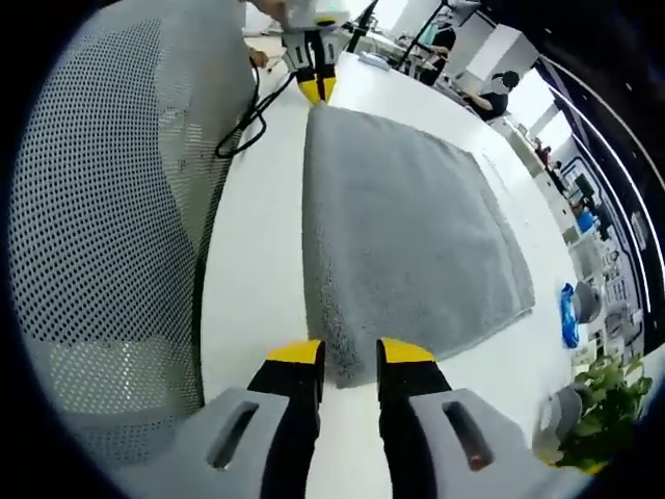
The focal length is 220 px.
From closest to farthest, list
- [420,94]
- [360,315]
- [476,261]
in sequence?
1. [360,315]
2. [476,261]
3. [420,94]

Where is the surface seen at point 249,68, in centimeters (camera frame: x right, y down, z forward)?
(-12.9, -23.9, 20.9)

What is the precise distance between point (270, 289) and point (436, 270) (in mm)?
157

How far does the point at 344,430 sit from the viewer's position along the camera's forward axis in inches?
4.36

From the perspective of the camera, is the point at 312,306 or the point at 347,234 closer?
the point at 312,306

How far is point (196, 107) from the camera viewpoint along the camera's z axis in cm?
13.5

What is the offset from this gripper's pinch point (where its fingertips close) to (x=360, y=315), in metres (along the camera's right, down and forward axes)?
(0.001, 0.000, 0.030)

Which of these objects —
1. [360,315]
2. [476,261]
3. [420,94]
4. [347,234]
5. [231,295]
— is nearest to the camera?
[231,295]

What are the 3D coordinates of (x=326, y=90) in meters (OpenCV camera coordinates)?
(-0.025, -0.219, 0.262)

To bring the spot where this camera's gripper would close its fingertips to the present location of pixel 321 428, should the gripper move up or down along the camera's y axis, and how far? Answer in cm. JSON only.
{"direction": "down", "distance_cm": 7.1}

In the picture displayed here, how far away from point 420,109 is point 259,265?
0.518 metres

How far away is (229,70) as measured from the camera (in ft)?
0.536

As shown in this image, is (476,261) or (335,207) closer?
(335,207)

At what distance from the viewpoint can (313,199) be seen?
0.635ft

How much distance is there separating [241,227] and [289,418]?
0.464 ft

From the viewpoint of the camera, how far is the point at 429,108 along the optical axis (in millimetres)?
486

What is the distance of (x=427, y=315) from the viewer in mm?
178

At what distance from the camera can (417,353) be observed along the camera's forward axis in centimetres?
8.6

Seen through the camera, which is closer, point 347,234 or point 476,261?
point 347,234

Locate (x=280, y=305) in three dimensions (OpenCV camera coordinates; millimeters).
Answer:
(-44, 43, 142)

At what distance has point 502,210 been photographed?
0.353 meters

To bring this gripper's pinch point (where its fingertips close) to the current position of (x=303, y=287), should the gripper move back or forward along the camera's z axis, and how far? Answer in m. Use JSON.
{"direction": "forward", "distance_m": 0.026}

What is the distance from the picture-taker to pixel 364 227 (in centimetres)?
19.8

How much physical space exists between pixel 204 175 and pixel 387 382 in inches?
8.03

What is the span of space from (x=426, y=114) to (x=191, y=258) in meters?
0.547

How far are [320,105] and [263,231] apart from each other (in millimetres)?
227

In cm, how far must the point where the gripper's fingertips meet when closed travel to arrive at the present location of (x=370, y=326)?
3.1
